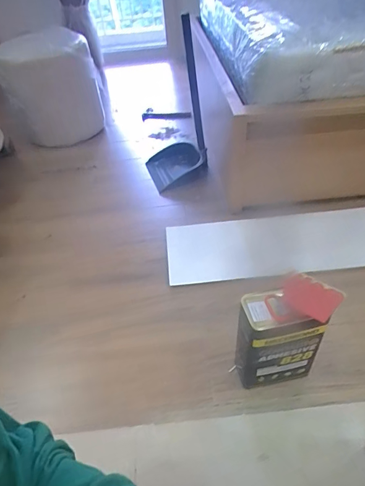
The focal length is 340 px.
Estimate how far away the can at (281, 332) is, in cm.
75.4
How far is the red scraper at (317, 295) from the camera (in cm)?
67.2
